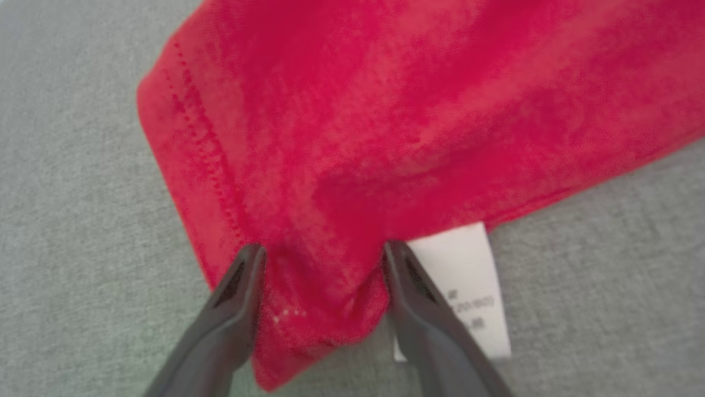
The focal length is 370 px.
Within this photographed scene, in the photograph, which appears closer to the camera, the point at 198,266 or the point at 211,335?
the point at 211,335

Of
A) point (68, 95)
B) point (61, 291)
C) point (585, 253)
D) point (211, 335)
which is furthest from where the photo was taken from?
point (68, 95)

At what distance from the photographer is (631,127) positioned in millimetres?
100

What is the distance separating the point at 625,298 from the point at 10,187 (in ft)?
0.689

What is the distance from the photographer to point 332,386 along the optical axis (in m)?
0.086

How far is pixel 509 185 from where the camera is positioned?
99 millimetres

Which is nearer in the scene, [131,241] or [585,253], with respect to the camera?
[585,253]

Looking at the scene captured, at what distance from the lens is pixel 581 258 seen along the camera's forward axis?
0.089 meters

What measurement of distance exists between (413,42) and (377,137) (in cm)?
2.9

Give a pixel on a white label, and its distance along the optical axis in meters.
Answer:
(465, 266), 0.094 meters

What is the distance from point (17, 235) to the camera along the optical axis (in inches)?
4.93

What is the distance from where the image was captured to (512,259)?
0.304ft

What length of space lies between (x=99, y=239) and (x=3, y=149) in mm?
90

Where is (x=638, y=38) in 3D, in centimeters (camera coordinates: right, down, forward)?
(7.4, -4.2, 10.3)

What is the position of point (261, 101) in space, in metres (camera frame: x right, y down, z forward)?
(-0.027, -0.029, 0.110)

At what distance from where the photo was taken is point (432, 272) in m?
0.095

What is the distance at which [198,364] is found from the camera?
0.209ft

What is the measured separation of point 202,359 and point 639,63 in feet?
0.416
